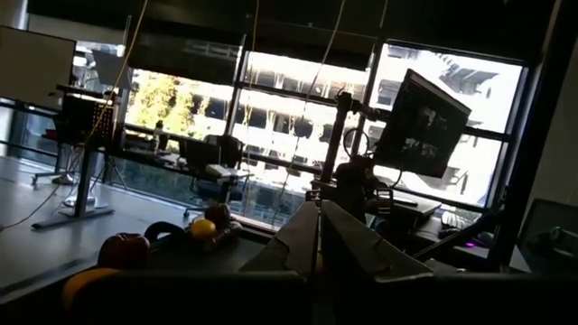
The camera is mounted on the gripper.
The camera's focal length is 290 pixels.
What depth does the camera see pixel [209, 107] at in metres? Answer in JSON.
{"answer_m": 3.51}
Pixel [507, 264] from pixel [56, 107], distance in metres? Answer in JSON.
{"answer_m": 4.61}
Please compute the straight-line distance between pixel [27, 43] and pixel [265, 216]. [metres] Answer in JSON.
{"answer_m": 3.61}
Between pixel [23, 234] and pixel [215, 221], how far is it in metres? Answer in JSON.
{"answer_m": 2.40}
How far is pixel [265, 216] from me, looking through this camera in metres? Answer in JSON.
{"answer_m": 3.53}
